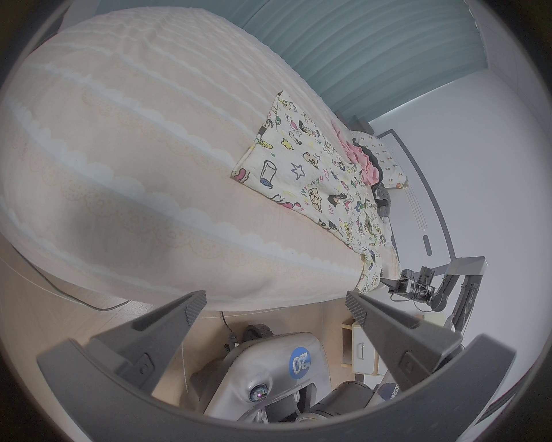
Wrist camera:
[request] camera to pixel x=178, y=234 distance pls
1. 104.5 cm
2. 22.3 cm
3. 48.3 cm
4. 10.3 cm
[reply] 4.
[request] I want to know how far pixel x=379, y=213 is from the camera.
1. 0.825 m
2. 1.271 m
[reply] 1.
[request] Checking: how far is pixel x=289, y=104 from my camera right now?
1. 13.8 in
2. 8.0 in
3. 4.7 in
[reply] 1.
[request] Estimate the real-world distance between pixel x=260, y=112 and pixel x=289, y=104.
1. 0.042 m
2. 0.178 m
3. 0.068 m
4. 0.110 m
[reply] 2.
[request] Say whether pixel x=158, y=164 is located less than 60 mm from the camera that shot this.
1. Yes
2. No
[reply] 2.
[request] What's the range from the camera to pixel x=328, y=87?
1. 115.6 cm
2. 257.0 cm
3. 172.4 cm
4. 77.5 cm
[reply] 1.
